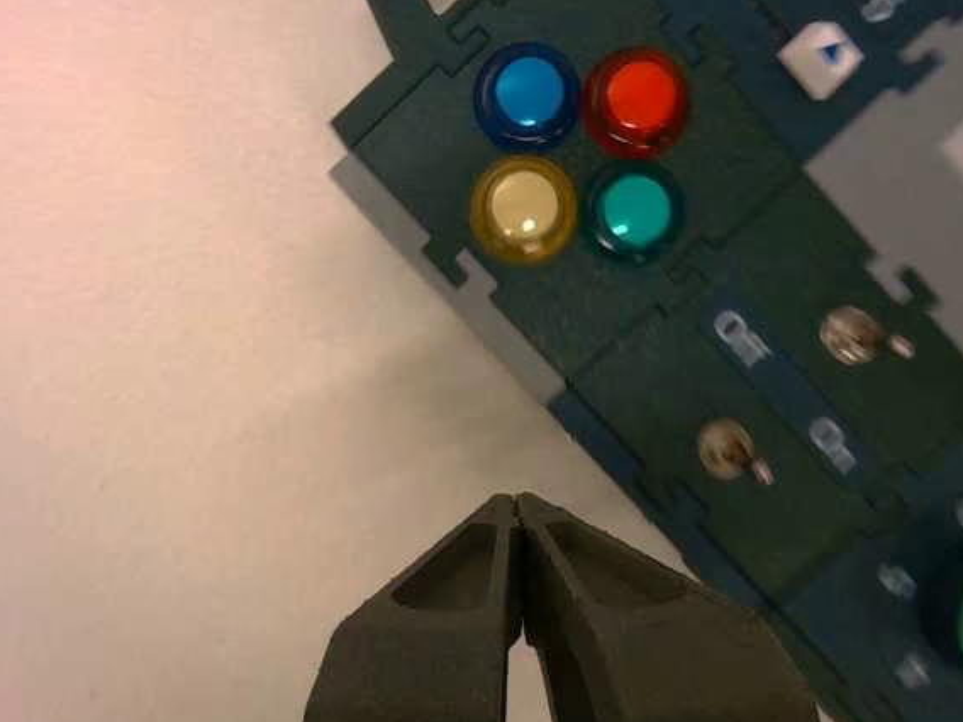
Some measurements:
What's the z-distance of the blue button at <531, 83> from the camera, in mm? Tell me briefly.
The blue button at <531, 83> appears at a camera distance of 213 millimetres.
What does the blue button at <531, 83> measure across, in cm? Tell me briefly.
Side to side, the width of the blue button at <531, 83> is about 2.0 centimetres.
